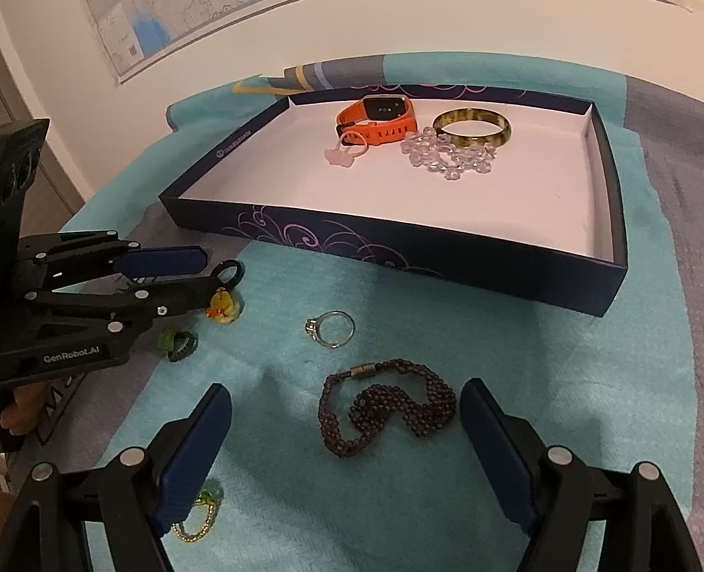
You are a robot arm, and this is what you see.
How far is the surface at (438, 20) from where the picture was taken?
271 millimeters
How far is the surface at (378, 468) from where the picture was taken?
109 millimeters
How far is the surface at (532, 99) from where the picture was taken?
219 millimeters
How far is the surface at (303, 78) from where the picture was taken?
377 millimeters
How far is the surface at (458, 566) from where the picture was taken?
79 millimeters
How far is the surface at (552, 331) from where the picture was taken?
126 millimeters
